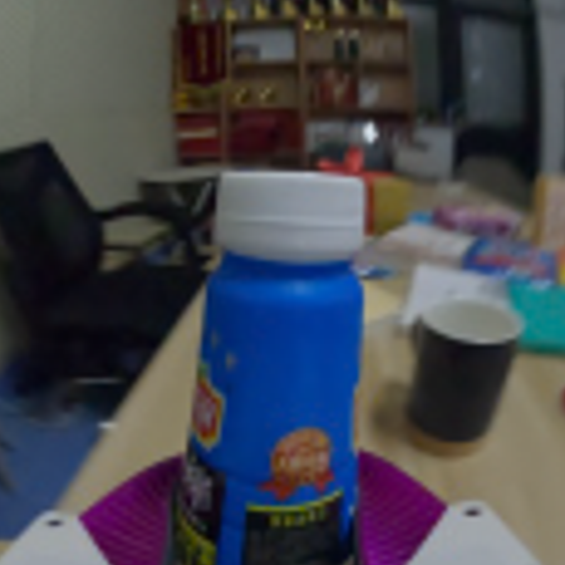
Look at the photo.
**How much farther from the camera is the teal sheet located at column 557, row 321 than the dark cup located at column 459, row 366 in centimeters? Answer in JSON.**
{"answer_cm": 19.4}

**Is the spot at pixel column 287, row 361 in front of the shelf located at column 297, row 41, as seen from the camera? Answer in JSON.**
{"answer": true}

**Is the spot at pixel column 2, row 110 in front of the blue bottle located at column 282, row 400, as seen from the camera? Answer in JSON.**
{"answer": false}

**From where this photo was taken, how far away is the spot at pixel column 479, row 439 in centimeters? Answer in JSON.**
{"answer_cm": 29.7}

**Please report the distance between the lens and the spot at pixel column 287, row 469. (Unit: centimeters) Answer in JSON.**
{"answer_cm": 8.6}

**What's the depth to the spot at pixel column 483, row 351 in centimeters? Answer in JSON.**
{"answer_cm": 27.3}

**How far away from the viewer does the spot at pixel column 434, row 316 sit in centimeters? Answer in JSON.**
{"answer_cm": 31.0}

